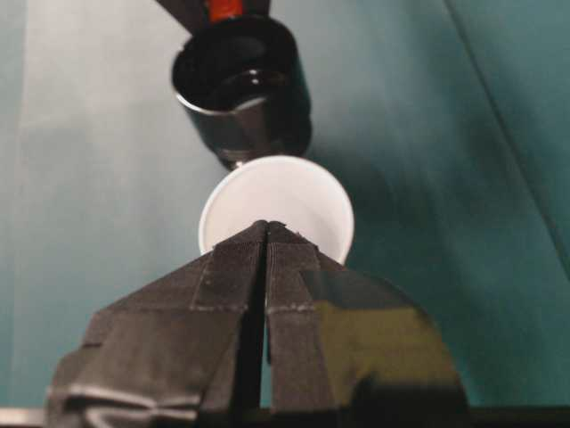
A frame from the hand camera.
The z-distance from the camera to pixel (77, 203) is 396 mm.
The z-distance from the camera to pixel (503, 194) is 342 mm.
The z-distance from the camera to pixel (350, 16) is 424 mm.
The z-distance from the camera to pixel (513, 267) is 322 mm.
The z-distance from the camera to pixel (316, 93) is 399 mm.
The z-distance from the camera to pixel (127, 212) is 385 mm.
